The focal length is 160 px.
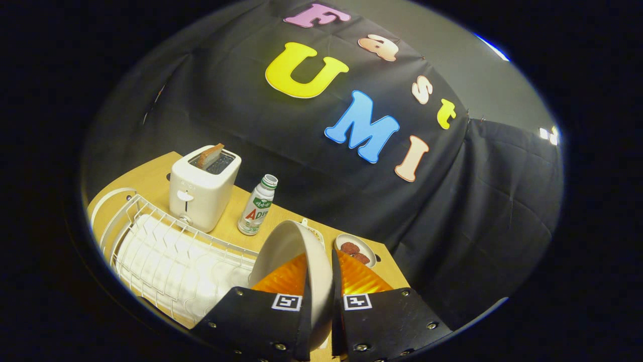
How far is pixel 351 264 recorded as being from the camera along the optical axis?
0.111 metres

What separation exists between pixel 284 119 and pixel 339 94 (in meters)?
0.287

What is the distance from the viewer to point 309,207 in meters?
0.848

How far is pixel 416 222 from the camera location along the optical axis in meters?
0.999

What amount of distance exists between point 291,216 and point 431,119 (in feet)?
3.405

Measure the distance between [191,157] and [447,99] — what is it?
4.735 ft

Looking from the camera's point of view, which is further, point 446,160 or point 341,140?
point 446,160

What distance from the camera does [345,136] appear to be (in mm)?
736

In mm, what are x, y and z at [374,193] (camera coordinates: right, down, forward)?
(276, 41, 901)

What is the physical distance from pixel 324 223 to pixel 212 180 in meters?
0.725

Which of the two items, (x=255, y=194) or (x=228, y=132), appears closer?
(x=255, y=194)

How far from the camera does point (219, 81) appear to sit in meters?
0.436

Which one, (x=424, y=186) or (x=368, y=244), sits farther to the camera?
(x=424, y=186)

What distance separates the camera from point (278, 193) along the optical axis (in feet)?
2.547

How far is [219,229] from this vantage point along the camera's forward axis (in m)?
0.347

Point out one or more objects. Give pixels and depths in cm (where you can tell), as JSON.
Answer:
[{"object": "white wire dish rack", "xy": [171, 261]}, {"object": "small white plastic bottle", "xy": [257, 207], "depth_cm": 34.4}, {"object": "round white plate", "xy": [320, 268]}, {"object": "light wooden table", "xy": [150, 176]}, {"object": "cream two-slot toaster", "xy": [203, 187], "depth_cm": 24.3}]

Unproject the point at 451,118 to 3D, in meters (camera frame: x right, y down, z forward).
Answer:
(0.927, -0.582, 0.834)

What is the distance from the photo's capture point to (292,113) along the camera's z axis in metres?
0.628
